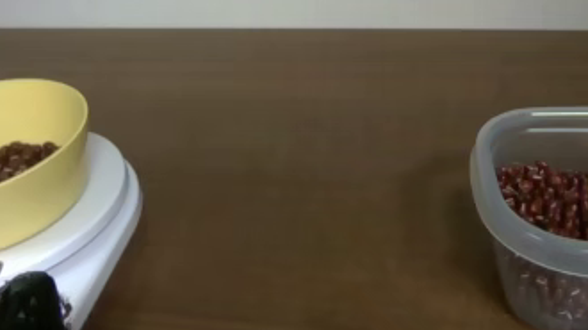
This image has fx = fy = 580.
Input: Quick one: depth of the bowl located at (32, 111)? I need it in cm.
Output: Around 35.6 cm.
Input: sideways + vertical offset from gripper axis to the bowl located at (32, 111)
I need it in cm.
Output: It's 19.3 cm left and 8.5 cm down.
